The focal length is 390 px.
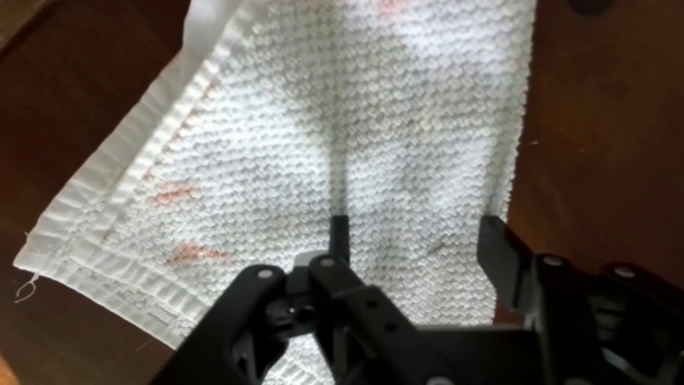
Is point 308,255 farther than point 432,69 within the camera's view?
Yes

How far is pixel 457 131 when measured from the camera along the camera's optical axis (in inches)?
6.01

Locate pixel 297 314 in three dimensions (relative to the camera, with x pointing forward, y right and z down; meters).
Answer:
(0.115, -0.014, 0.035)

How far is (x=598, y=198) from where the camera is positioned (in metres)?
0.178

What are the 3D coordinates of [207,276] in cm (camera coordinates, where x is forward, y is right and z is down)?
(17.5, -6.1, 3.7)

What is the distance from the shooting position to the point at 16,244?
0.176 metres

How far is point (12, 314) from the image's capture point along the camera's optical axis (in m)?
0.190

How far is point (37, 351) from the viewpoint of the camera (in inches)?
7.83

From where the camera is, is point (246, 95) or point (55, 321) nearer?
point (246, 95)

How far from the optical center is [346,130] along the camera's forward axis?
15.2 centimetres

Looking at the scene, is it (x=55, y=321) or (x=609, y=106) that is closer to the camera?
(x=609, y=106)

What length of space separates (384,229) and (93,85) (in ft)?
0.424

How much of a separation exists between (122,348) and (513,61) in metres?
0.224

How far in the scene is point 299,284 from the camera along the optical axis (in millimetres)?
120

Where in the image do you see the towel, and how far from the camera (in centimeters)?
(267, 160), 15.7 centimeters

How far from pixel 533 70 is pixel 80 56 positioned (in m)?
0.175

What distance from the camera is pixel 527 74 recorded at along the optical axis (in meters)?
0.149

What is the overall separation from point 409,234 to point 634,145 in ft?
0.342
